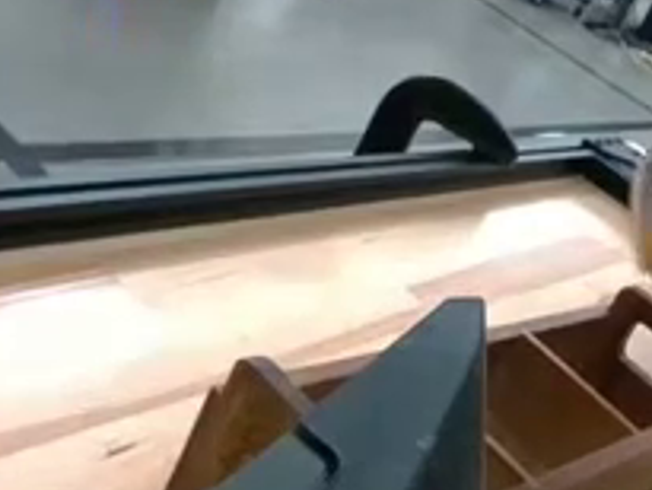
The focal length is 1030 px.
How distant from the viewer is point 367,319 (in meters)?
0.51

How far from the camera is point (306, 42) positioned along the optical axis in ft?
10.59

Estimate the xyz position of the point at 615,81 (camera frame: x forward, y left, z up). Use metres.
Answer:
(4.200, -1.222, 0.691)

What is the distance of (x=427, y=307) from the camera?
54.3 centimetres

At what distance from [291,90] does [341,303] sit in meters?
2.38

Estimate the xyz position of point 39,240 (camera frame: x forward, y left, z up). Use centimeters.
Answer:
(44.9, 11.3, 0.3)

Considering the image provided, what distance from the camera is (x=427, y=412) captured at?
0.08 meters

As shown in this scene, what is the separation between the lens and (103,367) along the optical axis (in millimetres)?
405

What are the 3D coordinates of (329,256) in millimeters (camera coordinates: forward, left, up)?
(547, -4, -5)

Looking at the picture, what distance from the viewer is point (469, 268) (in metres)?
0.60

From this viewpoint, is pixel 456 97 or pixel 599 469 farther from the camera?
pixel 456 97

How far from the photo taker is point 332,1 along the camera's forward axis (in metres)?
3.69

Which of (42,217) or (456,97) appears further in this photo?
(456,97)

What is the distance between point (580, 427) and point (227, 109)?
221.8cm

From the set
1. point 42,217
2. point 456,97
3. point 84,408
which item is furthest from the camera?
point 456,97

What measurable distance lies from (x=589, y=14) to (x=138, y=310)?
4281 mm

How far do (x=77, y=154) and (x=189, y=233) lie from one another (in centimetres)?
168.1

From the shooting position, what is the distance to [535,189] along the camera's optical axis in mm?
747

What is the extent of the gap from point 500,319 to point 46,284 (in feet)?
0.80

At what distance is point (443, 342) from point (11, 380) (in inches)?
12.27

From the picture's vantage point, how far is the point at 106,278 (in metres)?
0.46

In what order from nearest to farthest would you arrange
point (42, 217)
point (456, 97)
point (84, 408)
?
point (84, 408)
point (42, 217)
point (456, 97)
